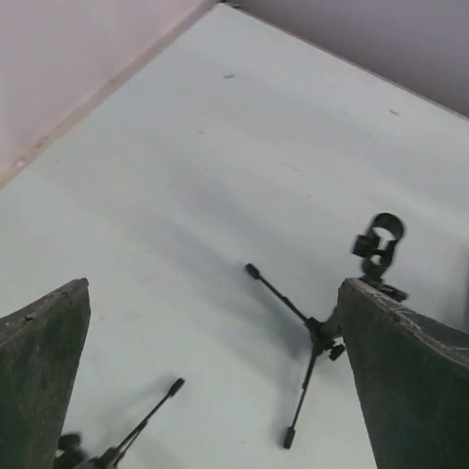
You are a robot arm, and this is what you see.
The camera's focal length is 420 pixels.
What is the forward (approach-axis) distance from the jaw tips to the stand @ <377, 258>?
About 5.4 in

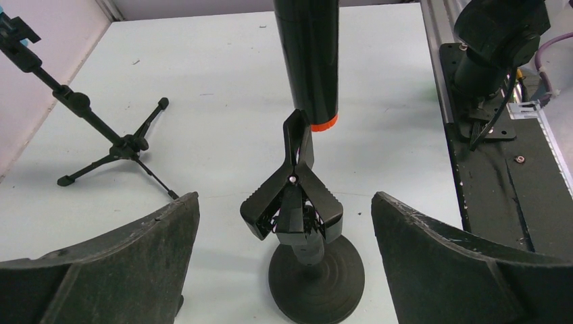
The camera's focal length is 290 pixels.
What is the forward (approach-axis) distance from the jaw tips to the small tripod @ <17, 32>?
About 7.8 in

